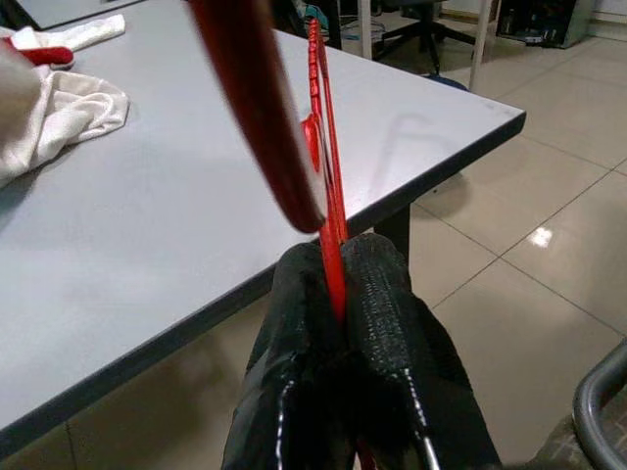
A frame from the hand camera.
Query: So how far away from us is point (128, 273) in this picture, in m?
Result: Point (128, 273) sits about 0.249m away.
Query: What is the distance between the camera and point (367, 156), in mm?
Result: Its depth is about 304mm.
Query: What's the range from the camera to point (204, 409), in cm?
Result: Maybe 85.2cm.
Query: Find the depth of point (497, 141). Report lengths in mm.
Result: It's 307mm away.
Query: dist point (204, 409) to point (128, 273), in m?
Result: That's roughly 0.713m.
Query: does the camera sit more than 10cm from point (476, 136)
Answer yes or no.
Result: yes
